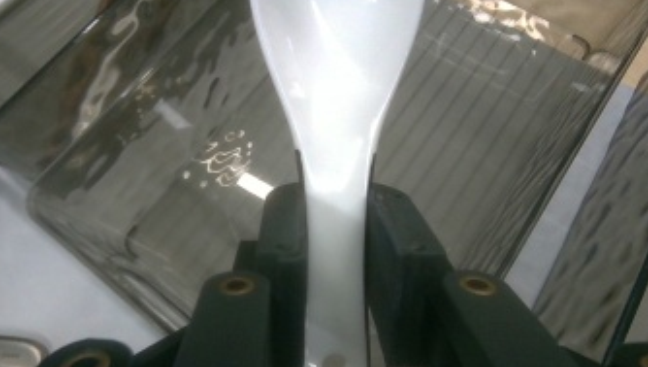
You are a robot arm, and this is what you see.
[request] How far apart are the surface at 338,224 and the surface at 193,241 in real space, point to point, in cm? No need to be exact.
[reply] 15 centimetres
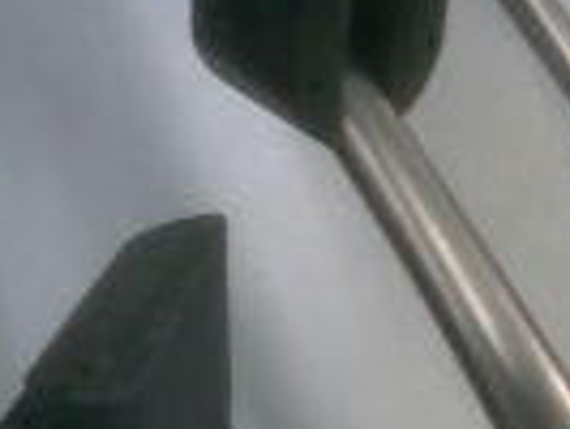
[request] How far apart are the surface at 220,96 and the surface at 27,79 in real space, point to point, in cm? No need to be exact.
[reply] 4 centimetres
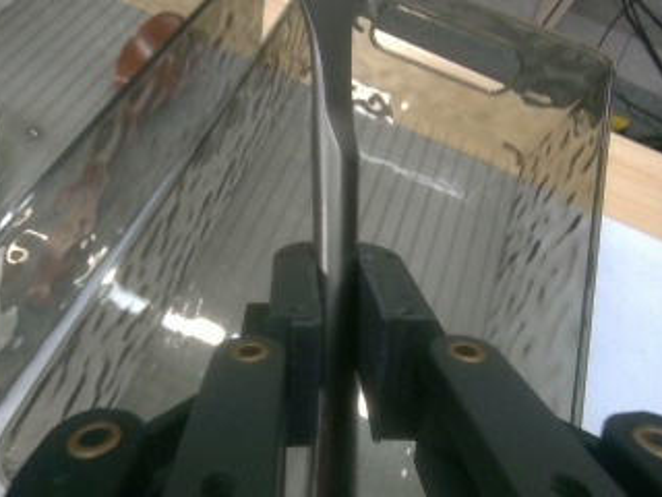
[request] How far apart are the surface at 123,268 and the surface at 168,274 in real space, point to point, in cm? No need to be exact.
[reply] 5 centimetres
